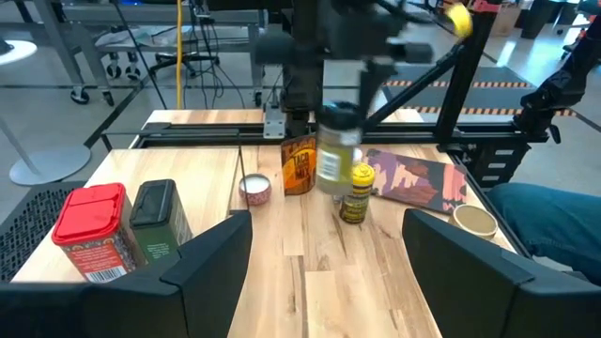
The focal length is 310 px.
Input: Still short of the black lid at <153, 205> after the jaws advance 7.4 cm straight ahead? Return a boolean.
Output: True
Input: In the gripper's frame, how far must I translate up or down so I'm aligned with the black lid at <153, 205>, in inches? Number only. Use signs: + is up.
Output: -2.5
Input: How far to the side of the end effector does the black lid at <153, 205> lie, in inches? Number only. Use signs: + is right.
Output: -5.6
